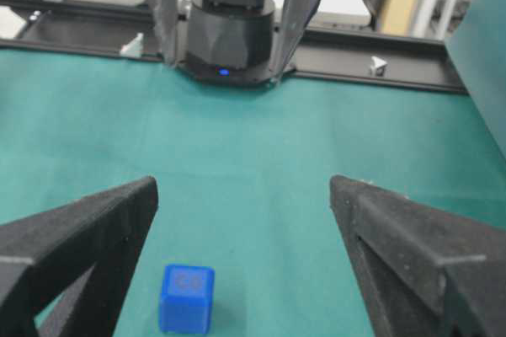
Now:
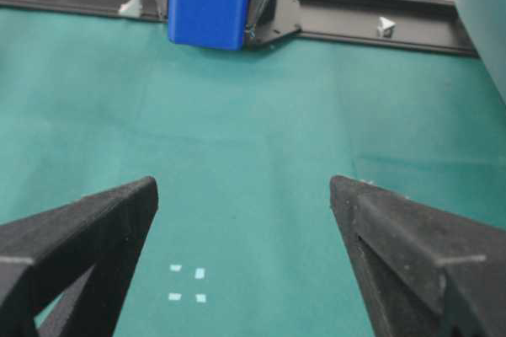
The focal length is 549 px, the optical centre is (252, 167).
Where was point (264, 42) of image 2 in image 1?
[260, 81]
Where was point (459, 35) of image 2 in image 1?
[449, 74]
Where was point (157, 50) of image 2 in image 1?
[157, 88]
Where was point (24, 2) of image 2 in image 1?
[28, 44]
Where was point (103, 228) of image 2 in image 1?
on the gripper
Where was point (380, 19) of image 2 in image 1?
[373, 59]
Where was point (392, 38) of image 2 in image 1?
[385, 76]
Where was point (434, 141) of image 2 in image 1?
[425, 176]
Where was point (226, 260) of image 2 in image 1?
[223, 293]
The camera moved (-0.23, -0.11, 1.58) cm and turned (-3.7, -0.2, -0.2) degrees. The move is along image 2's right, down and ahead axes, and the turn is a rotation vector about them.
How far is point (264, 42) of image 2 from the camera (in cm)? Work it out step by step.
In image 1: (260, 81)
Lens distortion: small
Corrected for the turn = (260, 81) rotated by (3.7, 0.2, 0.2) degrees = (262, 44)
Disparity in x = 262 − 264 = -2 px, too small to triangulate
Depth ≈ 69.3 cm
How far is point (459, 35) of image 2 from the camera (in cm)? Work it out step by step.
In image 1: (449, 74)
Lens distortion: small
Corrected for the turn = (449, 74) rotated by (3.7, 0.2, 0.2) degrees = (454, 38)
Disparity in x = 454 − 459 = -5 px, too small to triangulate
Depth ≈ 80.8 cm
